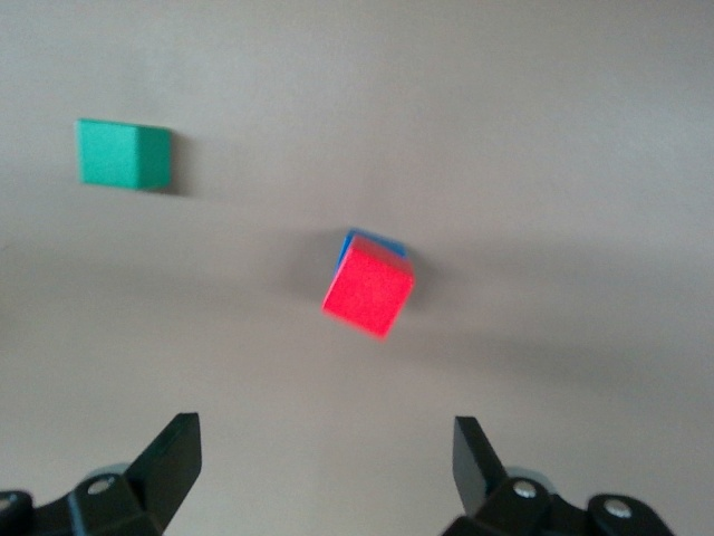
The red block near (368, 288) measures 2.0 inches across.
The red block near (368, 288) and the green cube near (124, 154) are 8.2 inches apart.
The camera depth at the red block near (368, 288) is 11.9 inches.
